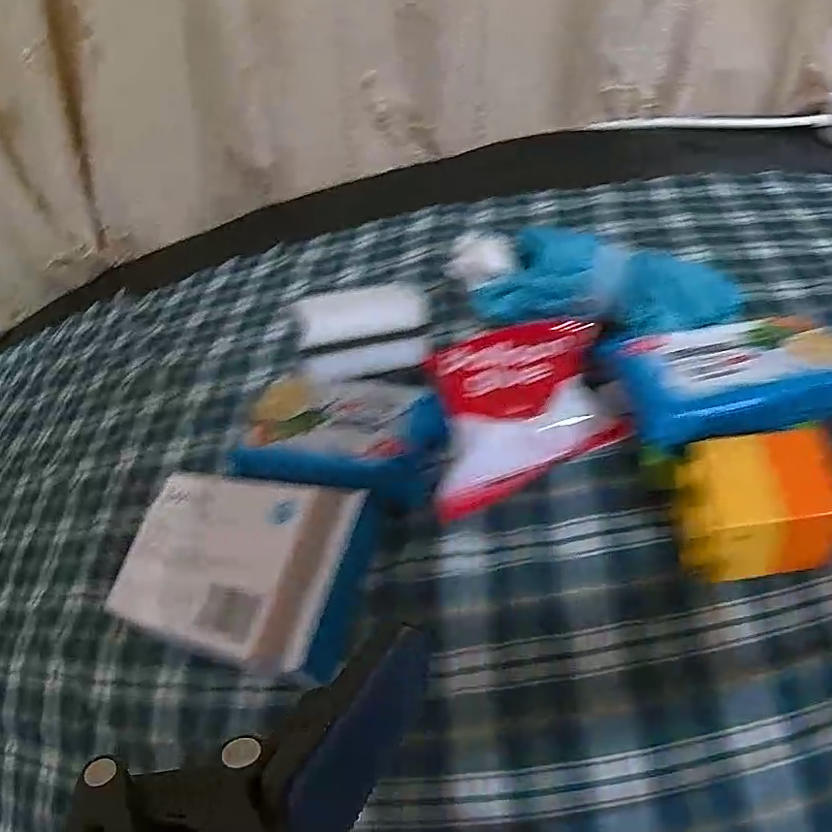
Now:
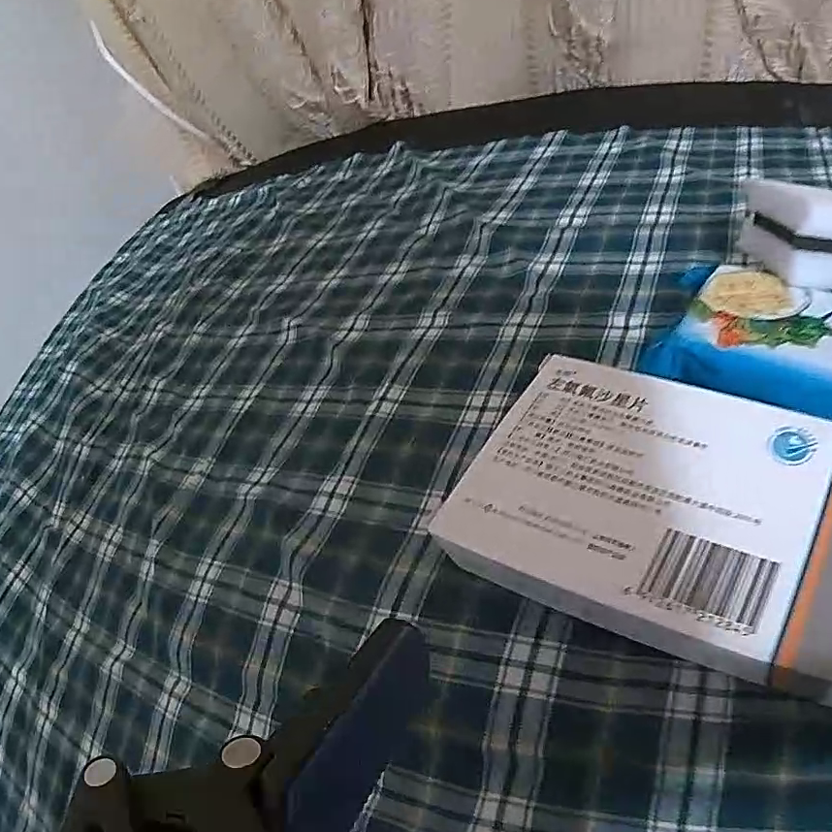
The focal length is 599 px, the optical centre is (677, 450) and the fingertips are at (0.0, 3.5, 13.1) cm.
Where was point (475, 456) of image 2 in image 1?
[128, 555]
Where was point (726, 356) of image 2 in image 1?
[259, 453]
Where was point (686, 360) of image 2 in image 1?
[243, 461]
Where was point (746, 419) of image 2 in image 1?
[259, 499]
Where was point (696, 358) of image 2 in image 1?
[244, 458]
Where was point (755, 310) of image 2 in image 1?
[285, 412]
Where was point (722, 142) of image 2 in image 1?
[343, 244]
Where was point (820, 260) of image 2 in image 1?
[328, 360]
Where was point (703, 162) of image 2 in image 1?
[324, 269]
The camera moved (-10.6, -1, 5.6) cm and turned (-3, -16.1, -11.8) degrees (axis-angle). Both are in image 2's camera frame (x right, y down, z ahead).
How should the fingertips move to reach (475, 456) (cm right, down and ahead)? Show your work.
In image 1: (128, 555)
Lens distortion: too large to triangulate
Estimated depth ≈ 16.8 cm
Right of the camera ≈ -5.9 cm
Down from the camera ≈ 0.2 cm
Offset = (right, down, depth) - fingertips = (-5.9, 0.2, 16.8) - (0.0, 3.5, 13.1) = (-5.9, -3.3, 3.7) cm
Between the fingers? no
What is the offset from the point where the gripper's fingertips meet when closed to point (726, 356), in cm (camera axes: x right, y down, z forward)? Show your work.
In image 1: (259, 453)
Lens distortion: too large to triangulate
Estimated depth ≈ 15.7 cm
Right of the camera = (x - centre x) × depth / focal length = (726 - 677) × 15.7 / 599 = 1.3 cm
Down from the camera = (y - centre y) × depth / focal length = (356 - 450) × 15.7 / 599 = -2.5 cm
Offset = (right, down, depth) - fingertips = (1.3, -2.5, 15.7) - (0.0, 3.5, 13.1) = (1.3, -6.0, 2.6) cm
Between the fingers? no
